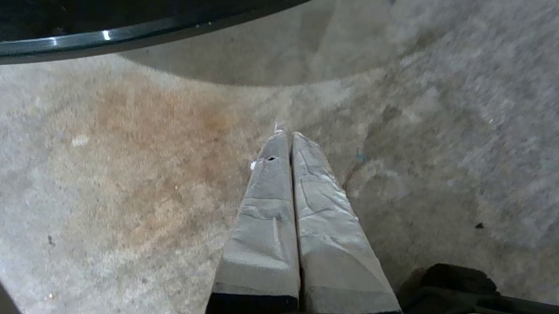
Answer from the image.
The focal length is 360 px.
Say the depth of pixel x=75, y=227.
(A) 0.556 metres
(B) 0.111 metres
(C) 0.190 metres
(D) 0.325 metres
A
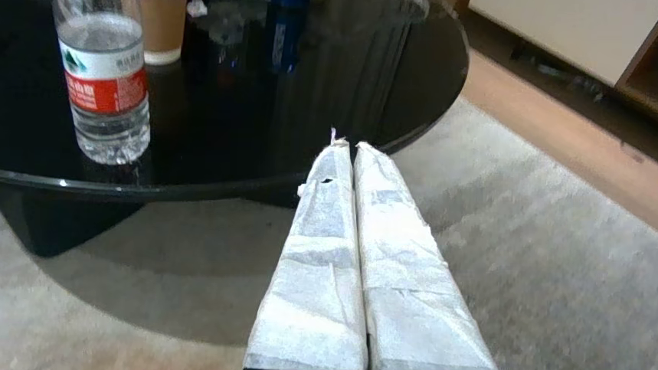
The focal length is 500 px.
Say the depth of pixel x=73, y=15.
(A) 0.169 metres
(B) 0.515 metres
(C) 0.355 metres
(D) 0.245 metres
C
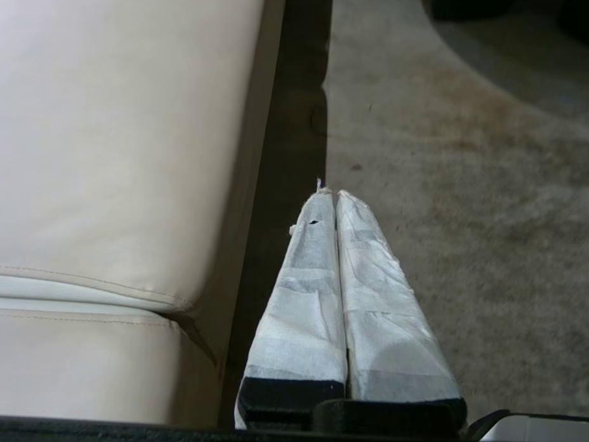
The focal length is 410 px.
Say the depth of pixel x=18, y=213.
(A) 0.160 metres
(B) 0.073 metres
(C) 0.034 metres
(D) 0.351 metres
D
